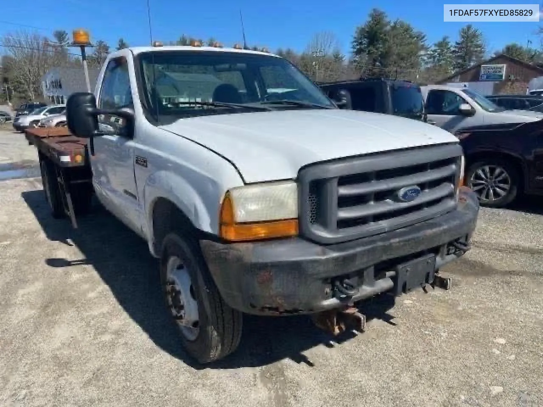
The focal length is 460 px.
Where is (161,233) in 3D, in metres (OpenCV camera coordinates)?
(-0.75, 0.20, 3.15)

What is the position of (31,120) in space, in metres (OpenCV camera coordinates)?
(-14.09, -4.87, 27.12)

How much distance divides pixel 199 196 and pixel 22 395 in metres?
1.64

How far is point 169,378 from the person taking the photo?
290cm

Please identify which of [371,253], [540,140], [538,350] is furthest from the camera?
[540,140]

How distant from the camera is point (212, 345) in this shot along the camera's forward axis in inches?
110

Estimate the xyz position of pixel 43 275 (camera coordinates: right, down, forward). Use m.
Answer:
(-2.29, 0.72, 4.62)

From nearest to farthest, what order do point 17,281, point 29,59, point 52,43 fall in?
point 17,281, point 52,43, point 29,59

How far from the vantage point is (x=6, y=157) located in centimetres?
1496

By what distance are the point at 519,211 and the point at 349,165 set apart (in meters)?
5.12

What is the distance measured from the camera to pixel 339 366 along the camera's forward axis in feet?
9.76

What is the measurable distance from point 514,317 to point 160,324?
274cm

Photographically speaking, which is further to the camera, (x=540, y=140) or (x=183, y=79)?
(x=540, y=140)

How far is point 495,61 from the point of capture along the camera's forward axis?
54.4 m

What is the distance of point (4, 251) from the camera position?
5375 millimetres

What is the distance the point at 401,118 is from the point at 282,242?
5.00ft

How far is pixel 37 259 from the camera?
5090mm

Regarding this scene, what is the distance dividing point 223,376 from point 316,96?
8.24ft

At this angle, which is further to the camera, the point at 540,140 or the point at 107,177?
the point at 540,140

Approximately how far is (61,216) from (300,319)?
4.55 m

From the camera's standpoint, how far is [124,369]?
2998mm

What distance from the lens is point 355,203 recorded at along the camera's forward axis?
252cm

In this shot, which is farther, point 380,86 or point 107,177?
point 380,86
